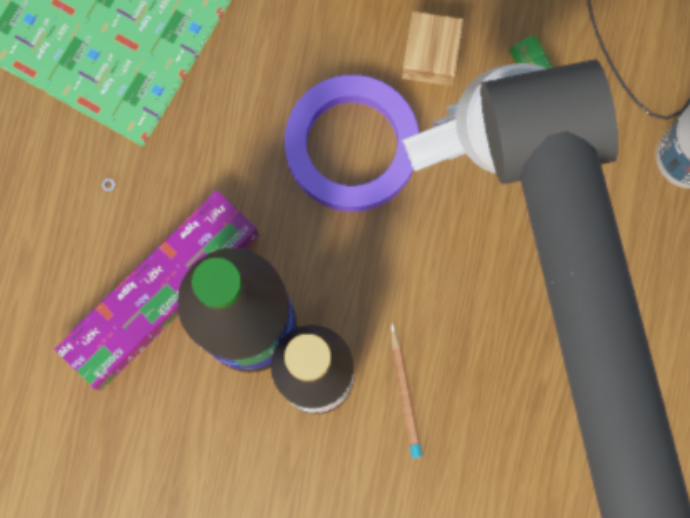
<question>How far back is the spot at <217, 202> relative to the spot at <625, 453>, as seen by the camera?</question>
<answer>I'd say 0.45m.</answer>
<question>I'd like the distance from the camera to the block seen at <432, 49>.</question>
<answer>1.23m or so.</answer>
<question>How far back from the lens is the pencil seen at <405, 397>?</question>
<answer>The pencil seen at <405, 397> sits about 1.22m away.</answer>
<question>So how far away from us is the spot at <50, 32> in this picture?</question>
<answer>Close to 1.26m.</answer>
